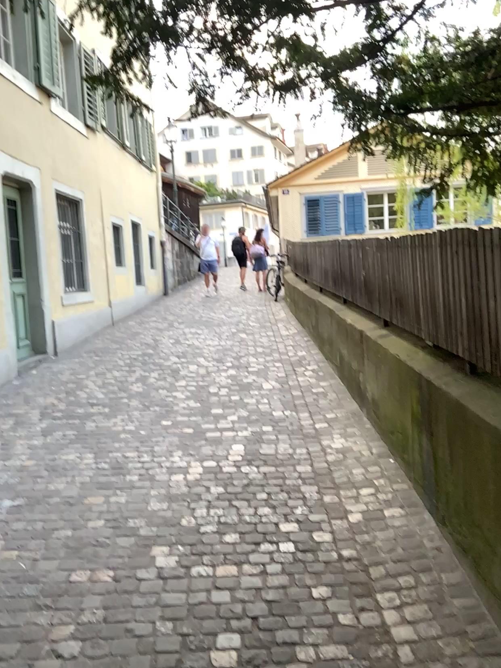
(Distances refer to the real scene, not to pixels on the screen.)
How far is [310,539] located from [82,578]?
1.06 metres

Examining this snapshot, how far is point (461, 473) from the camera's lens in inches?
103

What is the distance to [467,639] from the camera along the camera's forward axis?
2.29 meters

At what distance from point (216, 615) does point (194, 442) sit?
213cm

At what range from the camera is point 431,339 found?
3.48 meters

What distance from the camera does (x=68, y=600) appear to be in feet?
8.76

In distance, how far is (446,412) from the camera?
2.80 m

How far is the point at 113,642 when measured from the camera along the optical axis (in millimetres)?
2388

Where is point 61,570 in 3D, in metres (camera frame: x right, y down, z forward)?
(-0.84, 1.05, 2.90)

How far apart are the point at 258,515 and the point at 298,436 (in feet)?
4.18

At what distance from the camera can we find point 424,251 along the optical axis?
3306 millimetres

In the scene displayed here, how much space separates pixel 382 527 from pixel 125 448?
6.69ft

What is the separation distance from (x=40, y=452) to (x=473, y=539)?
9.98 feet

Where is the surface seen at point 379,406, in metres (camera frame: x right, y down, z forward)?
(0.89, 0.50, 4.44)

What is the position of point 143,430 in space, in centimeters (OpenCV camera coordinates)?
(-81, 74, 494)

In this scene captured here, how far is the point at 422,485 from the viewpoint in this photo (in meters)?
3.40

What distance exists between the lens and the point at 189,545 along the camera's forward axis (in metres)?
3.12
